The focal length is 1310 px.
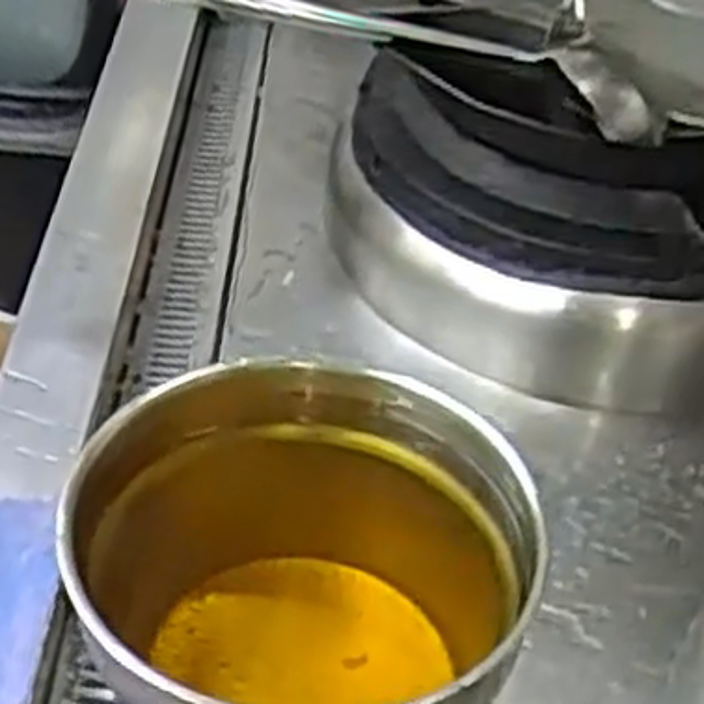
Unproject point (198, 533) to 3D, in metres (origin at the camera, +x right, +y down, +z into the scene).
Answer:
(-0.088, 0.105, 0.742)

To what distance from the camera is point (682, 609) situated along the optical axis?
89.6 cm

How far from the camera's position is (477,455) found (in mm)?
694

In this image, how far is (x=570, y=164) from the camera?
1.053 metres

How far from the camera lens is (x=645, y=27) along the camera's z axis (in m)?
1.228

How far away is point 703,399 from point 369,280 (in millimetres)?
290

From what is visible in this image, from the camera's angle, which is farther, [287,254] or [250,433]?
[287,254]

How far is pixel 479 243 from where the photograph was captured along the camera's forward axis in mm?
1063

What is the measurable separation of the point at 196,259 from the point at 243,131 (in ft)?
0.727

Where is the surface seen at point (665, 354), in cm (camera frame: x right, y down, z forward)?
(24.3, 0.4, 106.2)

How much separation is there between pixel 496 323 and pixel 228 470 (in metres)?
0.392

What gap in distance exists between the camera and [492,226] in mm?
1065

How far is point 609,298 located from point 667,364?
7.6 centimetres

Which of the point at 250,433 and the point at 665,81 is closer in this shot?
the point at 250,433

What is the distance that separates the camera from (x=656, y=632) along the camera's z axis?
881 millimetres

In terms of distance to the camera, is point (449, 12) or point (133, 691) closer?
point (133, 691)

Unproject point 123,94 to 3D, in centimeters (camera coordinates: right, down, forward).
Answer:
(-23.0, -25.9, 131.5)

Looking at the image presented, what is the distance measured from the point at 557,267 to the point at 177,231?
348mm

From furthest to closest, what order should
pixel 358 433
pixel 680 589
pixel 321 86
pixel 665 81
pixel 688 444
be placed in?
pixel 321 86, pixel 665 81, pixel 688 444, pixel 680 589, pixel 358 433

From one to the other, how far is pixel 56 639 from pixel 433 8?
61.2 cm

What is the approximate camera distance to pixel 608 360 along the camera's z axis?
3.457 feet

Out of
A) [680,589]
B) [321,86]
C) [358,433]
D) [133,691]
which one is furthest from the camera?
[321,86]

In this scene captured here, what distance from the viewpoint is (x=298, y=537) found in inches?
29.29
